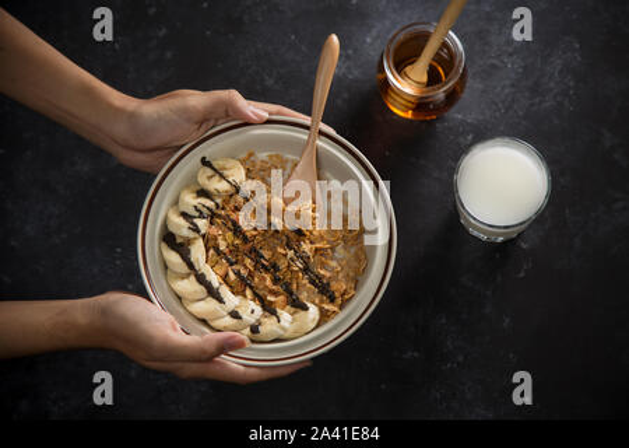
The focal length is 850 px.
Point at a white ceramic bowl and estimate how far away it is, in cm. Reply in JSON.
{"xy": [285, 144], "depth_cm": 68.9}
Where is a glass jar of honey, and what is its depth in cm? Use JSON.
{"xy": [436, 73], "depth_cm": 71.2}
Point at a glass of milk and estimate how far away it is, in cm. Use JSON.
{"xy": [501, 188], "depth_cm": 67.8}
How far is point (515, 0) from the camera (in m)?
0.733
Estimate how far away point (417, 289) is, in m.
0.720
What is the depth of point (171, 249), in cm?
66.3
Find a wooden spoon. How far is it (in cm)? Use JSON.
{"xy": [316, 114], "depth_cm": 64.8}
